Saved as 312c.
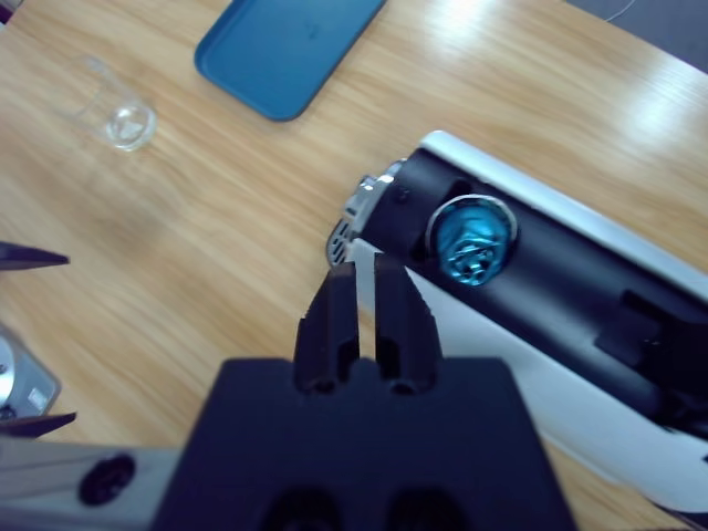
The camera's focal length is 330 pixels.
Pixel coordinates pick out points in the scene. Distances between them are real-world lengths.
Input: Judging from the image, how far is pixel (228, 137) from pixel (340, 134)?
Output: ~13.9 centimetres
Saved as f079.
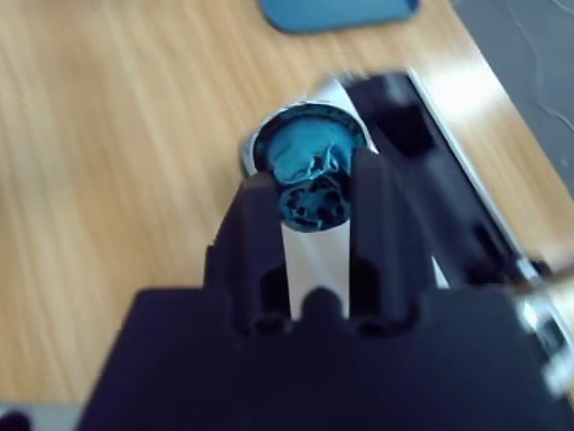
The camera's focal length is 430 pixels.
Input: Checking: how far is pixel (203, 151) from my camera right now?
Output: ~44.4 centimetres
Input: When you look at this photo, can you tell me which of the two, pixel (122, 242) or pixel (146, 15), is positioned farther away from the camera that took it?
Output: pixel (146, 15)
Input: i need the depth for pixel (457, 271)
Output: ~21.8 centimetres
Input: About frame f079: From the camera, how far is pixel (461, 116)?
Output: ~55.0 centimetres
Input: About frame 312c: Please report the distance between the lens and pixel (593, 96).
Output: ~35.7 centimetres
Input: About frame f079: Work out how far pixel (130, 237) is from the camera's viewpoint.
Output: ~40.0 centimetres
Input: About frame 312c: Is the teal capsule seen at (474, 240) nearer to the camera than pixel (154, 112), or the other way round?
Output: the teal capsule seen at (474, 240)
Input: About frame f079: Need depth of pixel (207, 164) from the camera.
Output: ~44.1 centimetres
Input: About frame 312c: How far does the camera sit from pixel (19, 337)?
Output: ~40.6 centimetres
